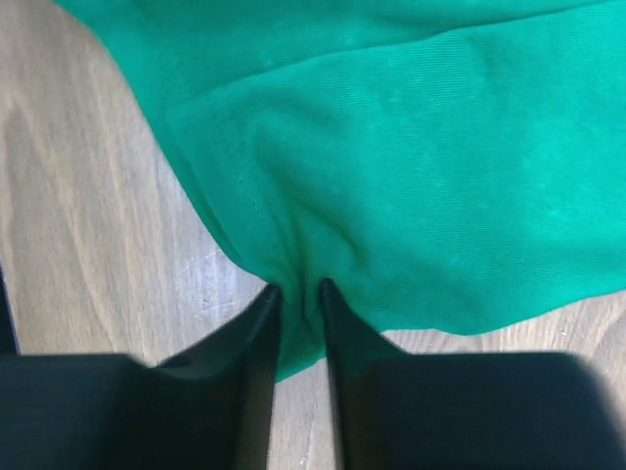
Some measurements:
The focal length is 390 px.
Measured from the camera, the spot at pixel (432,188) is 13.9 cm away.
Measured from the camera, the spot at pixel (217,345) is 8.6 cm away.
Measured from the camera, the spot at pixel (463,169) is 13.7 cm away.
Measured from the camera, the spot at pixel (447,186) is 13.9 cm away.
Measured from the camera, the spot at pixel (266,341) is 9.3 cm away.
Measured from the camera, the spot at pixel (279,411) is 16.9 cm away.
